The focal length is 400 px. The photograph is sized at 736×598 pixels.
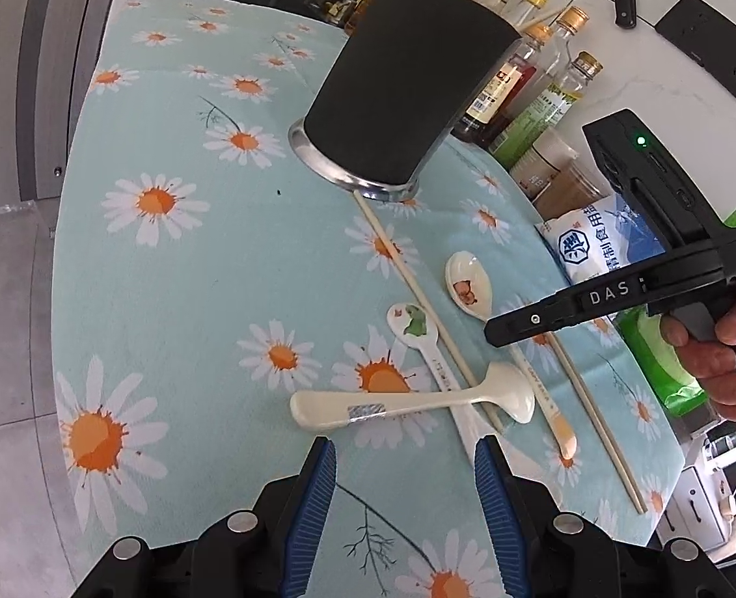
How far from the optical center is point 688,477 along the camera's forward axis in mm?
1226

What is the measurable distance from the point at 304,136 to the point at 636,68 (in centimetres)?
43.9

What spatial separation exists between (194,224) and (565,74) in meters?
0.471

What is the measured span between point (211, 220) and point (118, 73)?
0.715 feet

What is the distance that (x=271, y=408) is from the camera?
0.531ft

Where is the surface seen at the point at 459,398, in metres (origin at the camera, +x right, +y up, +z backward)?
(0.047, -0.051, -0.199)

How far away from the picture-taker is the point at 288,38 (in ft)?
1.620

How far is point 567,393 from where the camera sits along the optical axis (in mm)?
267

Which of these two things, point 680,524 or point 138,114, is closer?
point 138,114

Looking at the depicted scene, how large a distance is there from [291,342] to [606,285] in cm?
15.5

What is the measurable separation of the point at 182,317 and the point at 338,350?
0.255ft

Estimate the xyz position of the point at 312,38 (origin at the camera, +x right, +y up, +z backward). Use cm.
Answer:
(-9.7, 41.5, -53.8)

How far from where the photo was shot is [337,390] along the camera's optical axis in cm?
18.2

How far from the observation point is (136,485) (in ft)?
0.380

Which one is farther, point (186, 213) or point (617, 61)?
point (617, 61)

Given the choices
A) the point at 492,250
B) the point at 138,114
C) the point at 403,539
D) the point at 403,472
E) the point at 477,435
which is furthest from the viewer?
the point at 492,250

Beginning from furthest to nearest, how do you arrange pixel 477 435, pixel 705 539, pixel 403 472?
pixel 705 539 > pixel 477 435 > pixel 403 472

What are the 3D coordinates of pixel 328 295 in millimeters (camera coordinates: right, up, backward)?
(-21, 2, -218)

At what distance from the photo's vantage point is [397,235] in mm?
285

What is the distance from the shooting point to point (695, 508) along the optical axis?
1156 mm

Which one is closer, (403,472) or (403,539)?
(403,539)

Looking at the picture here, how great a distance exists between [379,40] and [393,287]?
0.167 metres

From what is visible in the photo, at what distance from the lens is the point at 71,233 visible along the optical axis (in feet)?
0.534
